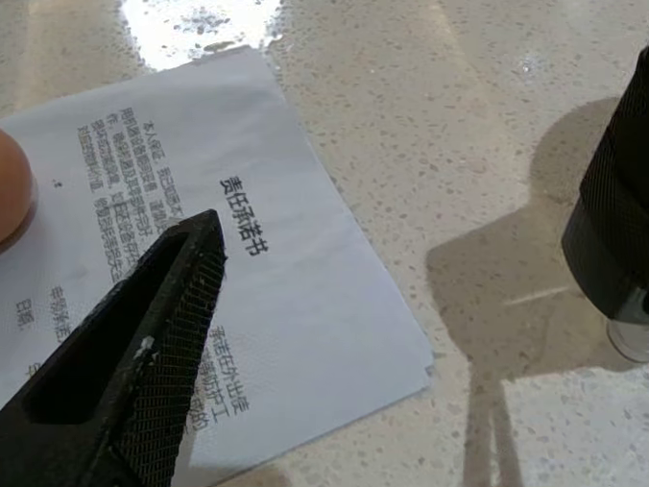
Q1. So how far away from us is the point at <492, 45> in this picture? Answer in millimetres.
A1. 334 mm

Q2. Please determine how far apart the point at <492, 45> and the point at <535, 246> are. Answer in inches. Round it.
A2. 5 in

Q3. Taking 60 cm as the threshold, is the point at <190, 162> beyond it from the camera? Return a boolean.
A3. false

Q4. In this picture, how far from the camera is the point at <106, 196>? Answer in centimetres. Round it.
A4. 30 cm

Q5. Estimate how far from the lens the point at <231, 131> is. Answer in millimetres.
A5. 311 mm

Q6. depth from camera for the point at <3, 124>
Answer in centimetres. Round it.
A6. 33 cm

